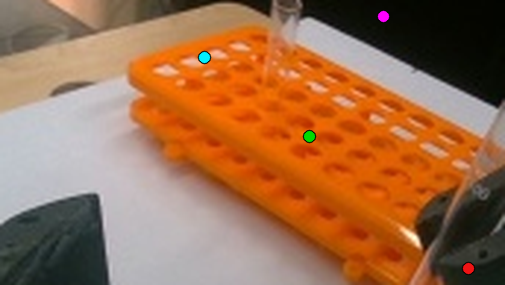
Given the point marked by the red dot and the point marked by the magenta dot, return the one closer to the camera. point marked by the red dot
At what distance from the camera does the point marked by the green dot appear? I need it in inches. 14.2
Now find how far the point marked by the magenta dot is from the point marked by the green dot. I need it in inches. 40.2
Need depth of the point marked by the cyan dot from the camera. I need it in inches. 17.0
